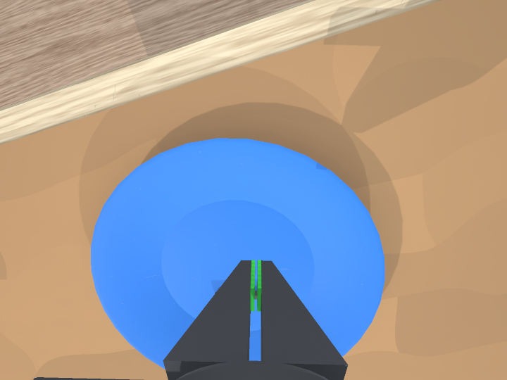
How far left or right of the fingertips is the plate @ x=224, y=223? (in inches)
Answer:
0.9 inches left.
For the spot at pixel x=140, y=115, give the up-or-down offset from the gripper's boresight in the wrist image. (in inches)
Answer:
2.3 inches up.
How far left or right should I steer the arm to line up with the spot at pixel x=140, y=115? (in inches)
Answer:
3.1 inches left.
Determine whether the gripper is lined up with the spot at pixel x=248, y=248 to a tolerance of 2 inches. Return a boolean.
Answer:
True
How far the fingers are from the spot at pixel x=473, y=233? (in inches)
Answer:
About 6.7 inches.
Depth reading at the plate @ x=224, y=223? (in inches)
Answer:
About 7.2 inches.
Tell me whether the jaws would still fall short of the spot at pixel x=248, y=248 once pushed 1.3 inches along their axis. Return a boolean.
Answer:
True
